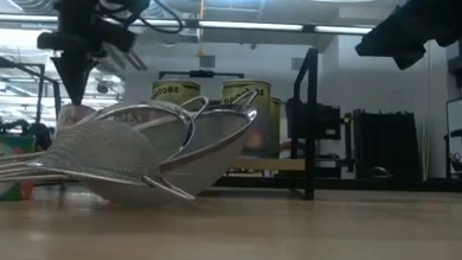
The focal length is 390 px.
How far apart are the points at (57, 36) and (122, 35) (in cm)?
9.9
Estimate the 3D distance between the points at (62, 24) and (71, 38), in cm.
8.1
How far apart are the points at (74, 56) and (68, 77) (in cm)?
3.9
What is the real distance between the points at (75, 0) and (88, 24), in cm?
3.5
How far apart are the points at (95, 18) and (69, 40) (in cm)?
8.0
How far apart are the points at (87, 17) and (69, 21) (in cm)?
2.5
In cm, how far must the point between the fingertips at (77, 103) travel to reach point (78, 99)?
1.1
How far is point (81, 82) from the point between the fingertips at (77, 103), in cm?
3.7
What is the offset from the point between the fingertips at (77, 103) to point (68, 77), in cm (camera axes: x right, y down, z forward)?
-0.5, -3.7, -2.1
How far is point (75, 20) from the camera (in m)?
0.551
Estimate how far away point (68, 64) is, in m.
0.570
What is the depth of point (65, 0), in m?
0.548
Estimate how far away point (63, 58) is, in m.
0.548
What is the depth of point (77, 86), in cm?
57.9
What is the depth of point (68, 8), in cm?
54.9
